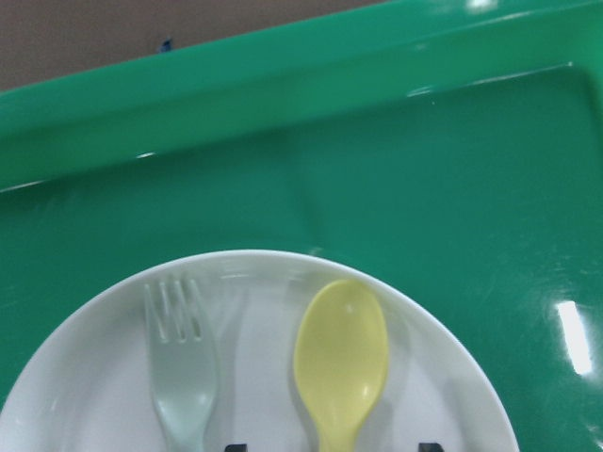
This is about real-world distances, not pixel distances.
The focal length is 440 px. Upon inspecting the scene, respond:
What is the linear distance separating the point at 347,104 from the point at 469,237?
0.067m

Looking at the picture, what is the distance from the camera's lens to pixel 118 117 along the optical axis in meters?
0.136

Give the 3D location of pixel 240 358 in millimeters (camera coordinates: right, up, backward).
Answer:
(-22, -47, -159)

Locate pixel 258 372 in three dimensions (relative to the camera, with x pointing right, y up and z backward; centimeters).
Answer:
(-1.6, -5.2, -15.9)

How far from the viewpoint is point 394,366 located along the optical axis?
158 mm

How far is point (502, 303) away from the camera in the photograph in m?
0.163

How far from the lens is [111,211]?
0.164 m

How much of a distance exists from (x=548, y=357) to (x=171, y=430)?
13.9 centimetres

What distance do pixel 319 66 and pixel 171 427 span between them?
13.1cm

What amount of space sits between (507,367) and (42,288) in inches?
6.96

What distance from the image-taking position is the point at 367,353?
14.9 cm

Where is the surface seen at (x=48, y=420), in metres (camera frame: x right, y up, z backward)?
(-0.090, -0.069, -0.156)

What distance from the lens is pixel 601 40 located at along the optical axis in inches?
5.78

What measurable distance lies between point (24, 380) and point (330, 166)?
0.127 meters

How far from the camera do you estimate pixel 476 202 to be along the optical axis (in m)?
0.162

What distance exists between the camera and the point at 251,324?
0.159 metres

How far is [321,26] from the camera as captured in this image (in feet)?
0.425

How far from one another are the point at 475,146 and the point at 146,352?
0.466ft
